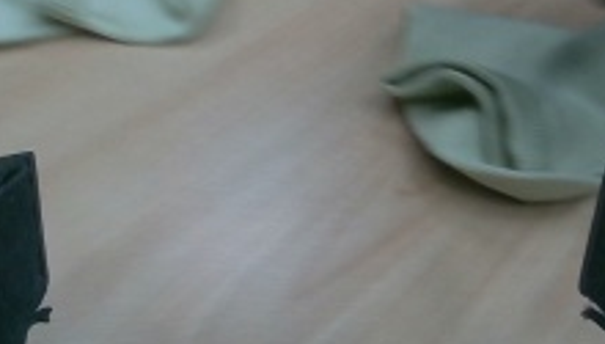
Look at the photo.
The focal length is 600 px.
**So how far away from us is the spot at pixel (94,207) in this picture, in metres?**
Maybe 0.157m.

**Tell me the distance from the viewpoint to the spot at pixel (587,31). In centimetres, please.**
The depth is 22.5cm.

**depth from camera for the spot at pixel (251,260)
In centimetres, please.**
Roughly 15.4cm from the viewpoint.

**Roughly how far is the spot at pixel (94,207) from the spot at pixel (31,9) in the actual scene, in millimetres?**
About 98mm.

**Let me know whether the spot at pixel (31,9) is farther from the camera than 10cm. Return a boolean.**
true

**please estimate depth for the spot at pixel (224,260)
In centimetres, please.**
I'd say 15.3cm.

